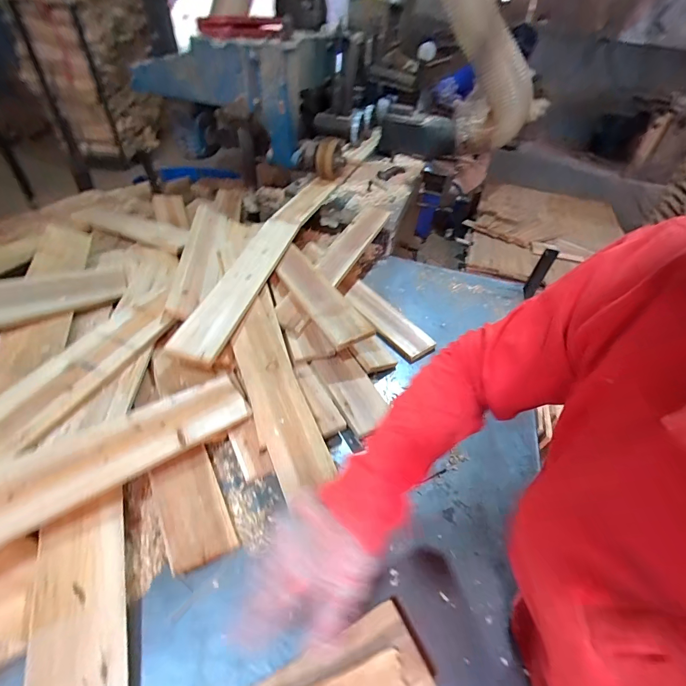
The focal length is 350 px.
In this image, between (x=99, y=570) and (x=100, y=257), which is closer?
(x=99, y=570)

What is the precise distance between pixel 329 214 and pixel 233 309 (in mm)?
500

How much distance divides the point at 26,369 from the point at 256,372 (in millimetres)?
323

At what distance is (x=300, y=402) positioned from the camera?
0.557m

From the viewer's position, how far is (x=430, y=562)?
46.1cm

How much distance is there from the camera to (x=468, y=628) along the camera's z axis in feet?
1.366

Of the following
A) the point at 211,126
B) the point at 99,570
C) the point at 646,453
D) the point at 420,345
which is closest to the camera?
the point at 646,453

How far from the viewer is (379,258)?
3.348 ft

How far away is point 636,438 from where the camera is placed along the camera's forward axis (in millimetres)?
186

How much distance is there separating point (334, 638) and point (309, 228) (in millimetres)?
955

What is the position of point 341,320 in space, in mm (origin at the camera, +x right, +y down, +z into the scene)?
(-2, -42, 647)

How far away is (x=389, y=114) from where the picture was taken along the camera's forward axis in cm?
134.9

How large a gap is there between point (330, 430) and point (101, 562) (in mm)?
319

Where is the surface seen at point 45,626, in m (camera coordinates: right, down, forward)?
(-0.286, 0.273, 0.338)

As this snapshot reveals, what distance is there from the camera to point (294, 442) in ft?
1.662

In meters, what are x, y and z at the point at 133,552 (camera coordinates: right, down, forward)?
(-0.263, 0.264, 0.440)

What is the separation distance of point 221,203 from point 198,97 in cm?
28.3

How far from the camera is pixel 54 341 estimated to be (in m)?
0.559

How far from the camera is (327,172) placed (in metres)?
1.106

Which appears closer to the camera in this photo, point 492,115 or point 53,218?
point 53,218

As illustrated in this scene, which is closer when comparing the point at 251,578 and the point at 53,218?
the point at 251,578

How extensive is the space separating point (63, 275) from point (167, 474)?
1.475ft

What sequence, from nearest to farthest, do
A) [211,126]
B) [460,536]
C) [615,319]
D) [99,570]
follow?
[615,319], [99,570], [460,536], [211,126]
